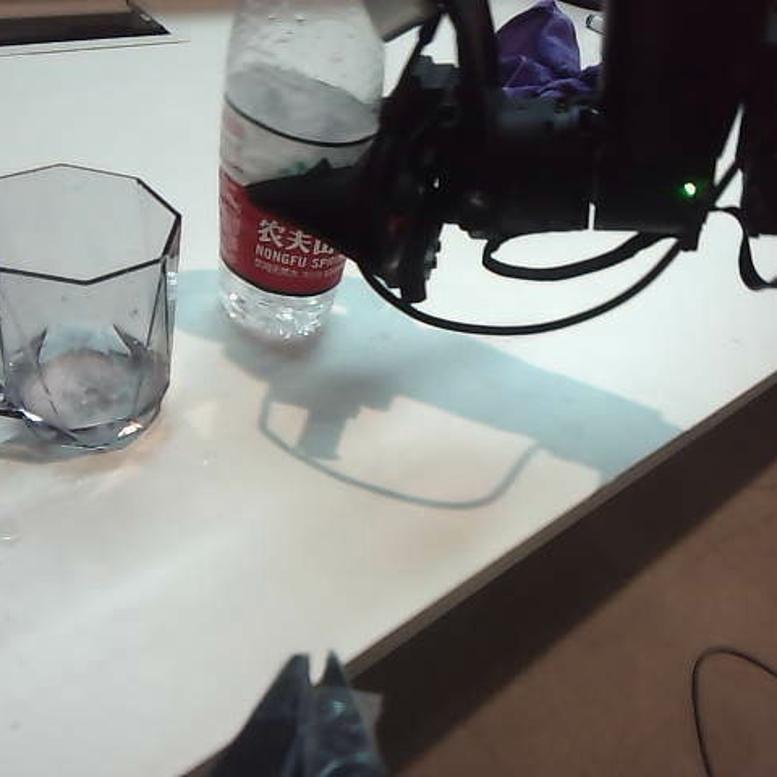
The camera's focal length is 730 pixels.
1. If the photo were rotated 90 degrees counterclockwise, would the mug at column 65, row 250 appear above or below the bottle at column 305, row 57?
Below.
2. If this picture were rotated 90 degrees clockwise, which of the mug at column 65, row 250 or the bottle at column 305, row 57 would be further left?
The mug.
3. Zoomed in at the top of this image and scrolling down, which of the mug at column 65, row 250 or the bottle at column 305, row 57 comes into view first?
The bottle.
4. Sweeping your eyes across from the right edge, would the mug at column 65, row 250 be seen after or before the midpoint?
After.
